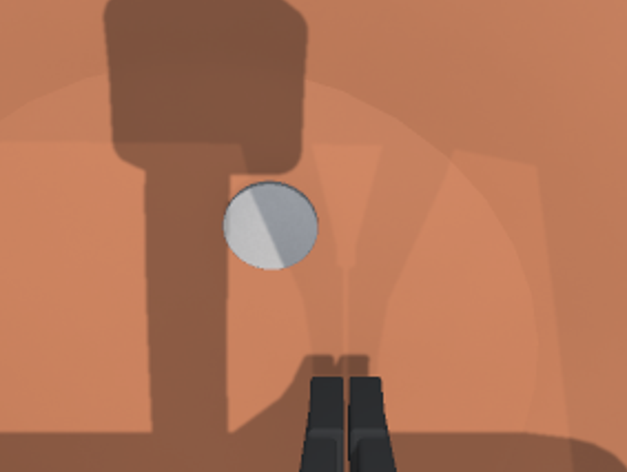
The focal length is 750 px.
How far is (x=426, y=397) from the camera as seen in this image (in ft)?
0.546

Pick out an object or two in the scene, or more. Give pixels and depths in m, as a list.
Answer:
- coin [271, 224]: 0.147 m
- plate [204, 43]: 0.132 m

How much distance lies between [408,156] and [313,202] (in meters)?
0.021

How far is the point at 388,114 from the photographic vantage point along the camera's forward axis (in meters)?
0.138

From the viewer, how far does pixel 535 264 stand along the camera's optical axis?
15.0 cm

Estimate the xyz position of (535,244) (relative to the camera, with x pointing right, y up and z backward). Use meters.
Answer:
(0.044, -0.002, -0.147)

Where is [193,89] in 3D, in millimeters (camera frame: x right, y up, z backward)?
(-22, 27, -137)

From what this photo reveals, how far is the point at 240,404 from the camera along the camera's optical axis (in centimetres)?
16.9

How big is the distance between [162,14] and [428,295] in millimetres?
76

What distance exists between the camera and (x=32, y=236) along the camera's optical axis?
152mm

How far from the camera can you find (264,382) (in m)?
0.166

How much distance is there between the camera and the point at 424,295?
0.155 meters

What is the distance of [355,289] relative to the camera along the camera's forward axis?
0.155 m
